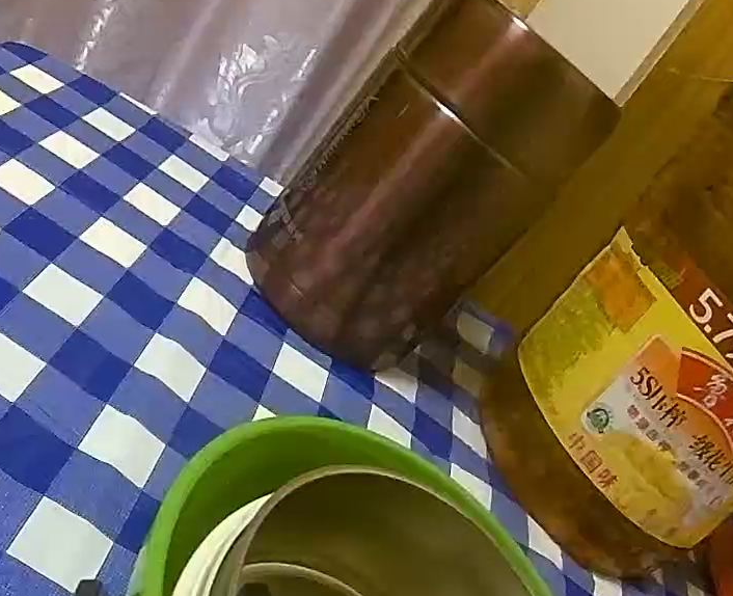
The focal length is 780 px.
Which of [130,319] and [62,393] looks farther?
[130,319]

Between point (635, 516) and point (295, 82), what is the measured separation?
1060 mm

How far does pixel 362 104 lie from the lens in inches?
14.69

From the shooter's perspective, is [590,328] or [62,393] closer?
[62,393]

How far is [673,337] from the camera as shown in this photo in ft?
1.165

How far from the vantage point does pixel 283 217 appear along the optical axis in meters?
0.395

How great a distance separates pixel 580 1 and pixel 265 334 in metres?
0.462

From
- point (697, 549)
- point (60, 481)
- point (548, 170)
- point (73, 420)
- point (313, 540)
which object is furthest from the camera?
point (697, 549)

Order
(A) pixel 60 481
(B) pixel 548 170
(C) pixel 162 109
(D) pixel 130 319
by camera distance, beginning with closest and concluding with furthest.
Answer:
(A) pixel 60 481 → (D) pixel 130 319 → (B) pixel 548 170 → (C) pixel 162 109

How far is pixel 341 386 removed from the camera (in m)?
0.381

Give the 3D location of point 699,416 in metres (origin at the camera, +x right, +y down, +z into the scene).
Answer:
(0.166, 0.051, 0.353)

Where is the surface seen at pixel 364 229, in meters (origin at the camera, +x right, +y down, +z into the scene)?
(0.000, -0.033, 0.375)

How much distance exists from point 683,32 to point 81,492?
43.0 cm

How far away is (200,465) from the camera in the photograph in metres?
0.158

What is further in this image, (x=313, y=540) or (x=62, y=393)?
(x=62, y=393)

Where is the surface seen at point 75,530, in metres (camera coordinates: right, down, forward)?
(-0.088, 0.071, 0.218)

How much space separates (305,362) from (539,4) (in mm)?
552

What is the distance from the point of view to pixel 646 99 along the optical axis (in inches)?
18.08

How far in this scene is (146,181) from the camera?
0.412 metres

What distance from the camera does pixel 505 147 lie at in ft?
1.170

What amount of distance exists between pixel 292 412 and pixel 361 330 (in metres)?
0.074

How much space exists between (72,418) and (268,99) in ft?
3.687

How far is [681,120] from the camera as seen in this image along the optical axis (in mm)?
451
